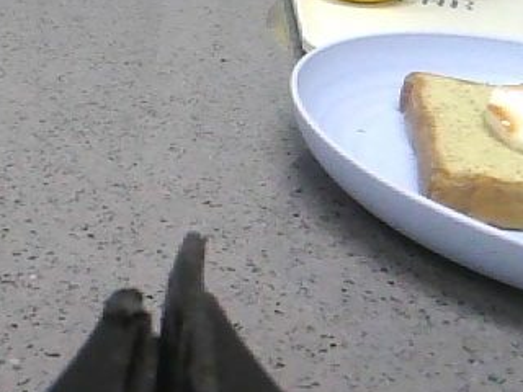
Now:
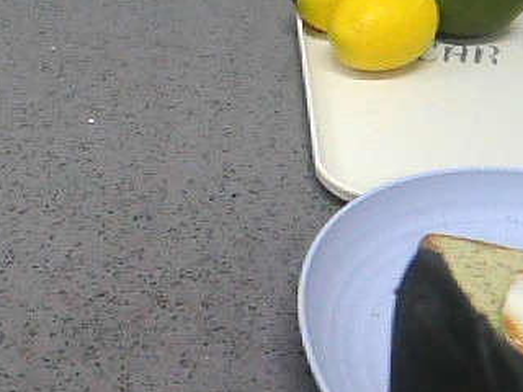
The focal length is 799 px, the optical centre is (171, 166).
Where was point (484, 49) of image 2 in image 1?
[460, 1]
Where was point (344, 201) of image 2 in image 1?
hidden
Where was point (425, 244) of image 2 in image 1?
[410, 78]
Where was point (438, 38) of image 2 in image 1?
out of view
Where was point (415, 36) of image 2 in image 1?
out of view
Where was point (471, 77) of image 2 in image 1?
[449, 16]
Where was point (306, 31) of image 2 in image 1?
out of view
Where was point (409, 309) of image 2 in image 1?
on the gripper
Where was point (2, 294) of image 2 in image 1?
out of view
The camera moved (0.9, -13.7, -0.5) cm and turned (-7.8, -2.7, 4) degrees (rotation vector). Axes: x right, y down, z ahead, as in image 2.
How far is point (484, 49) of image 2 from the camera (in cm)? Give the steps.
In image 1: (460, 1)
Lens distortion: small
Corrected for the turn = (460, 1) rotated by (7.8, 2.7, -4) degrees = (499, -143)
Disparity in y = -143 - 49 = -192 px
Pixels from centre = -143 - 166 = -309 px
Depth = (focal length · move down - pixels from centre · move ahead) / disparity = (799 · (-13.7) - (-309) · (-0.5)) / (-192) = (-10946.3 - 154.5) / (-192) = -11100.8 / (-192) = 57.8 cm
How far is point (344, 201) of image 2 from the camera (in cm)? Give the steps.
In image 1: hidden, so can't triangulate
Depth ≈ 43.3 cm
